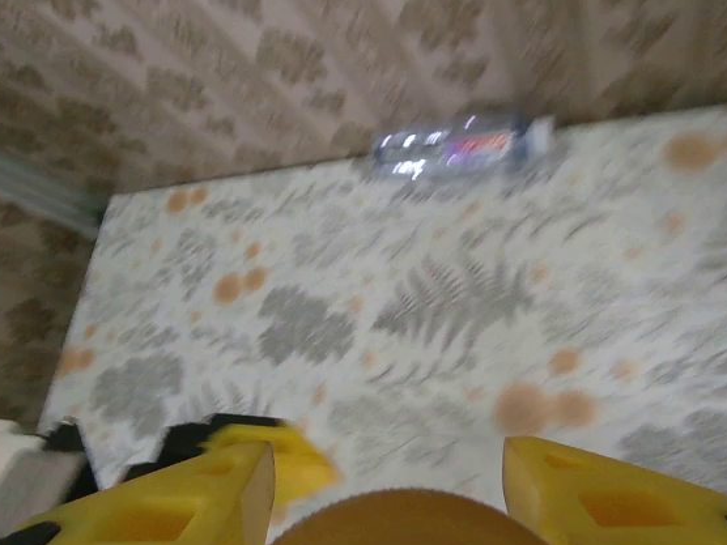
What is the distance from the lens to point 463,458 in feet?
1.413

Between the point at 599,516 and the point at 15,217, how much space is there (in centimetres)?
86.4

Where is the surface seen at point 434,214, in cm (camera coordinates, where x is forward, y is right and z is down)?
(52.3, 7.3, -5.9)

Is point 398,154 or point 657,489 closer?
point 657,489

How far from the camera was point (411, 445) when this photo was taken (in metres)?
0.455

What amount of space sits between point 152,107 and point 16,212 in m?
0.338

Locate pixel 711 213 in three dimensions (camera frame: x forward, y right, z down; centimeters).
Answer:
(40.3, 28.5, -4.8)

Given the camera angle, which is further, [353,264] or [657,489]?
[353,264]

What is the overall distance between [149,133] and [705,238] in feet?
1.924

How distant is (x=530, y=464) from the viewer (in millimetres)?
77

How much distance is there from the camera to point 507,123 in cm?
45.9

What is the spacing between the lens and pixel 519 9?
14.87 inches

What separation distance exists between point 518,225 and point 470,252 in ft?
0.171

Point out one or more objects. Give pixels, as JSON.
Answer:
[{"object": "orange bottle", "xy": [405, 544]}]

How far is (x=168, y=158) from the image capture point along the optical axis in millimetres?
663

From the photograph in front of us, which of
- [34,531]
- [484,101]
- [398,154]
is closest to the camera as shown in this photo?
[34,531]

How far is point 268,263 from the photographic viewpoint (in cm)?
60.3

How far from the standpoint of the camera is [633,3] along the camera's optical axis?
1.176 ft
